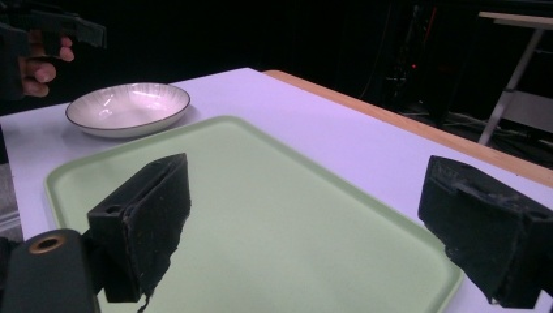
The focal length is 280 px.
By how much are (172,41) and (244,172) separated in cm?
72.7

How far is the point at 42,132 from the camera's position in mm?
429

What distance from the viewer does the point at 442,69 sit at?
73.17 inches

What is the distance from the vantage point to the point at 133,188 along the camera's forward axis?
7.4 centimetres

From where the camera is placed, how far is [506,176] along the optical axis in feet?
1.229

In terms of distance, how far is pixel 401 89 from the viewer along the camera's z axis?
1.986 meters

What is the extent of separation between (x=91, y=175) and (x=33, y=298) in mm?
346

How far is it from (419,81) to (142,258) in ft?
7.492

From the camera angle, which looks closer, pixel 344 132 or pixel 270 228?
pixel 270 228

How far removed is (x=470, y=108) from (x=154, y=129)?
217.8cm

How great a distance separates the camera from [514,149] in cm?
171.7

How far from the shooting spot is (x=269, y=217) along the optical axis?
296 mm

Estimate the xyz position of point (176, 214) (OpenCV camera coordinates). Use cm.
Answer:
(-3.1, 1.8, 8.7)

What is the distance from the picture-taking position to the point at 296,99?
56.9 cm

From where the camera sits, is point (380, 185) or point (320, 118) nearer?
point (380, 185)

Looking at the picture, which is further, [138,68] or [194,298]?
[138,68]

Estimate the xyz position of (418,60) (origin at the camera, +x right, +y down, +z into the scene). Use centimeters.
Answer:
(97.7, -65.8, 194.1)

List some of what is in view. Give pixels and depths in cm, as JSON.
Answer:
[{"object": "tray", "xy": [261, 221], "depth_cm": 29.1}, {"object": "bowl", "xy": [129, 108], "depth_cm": 50.6}]
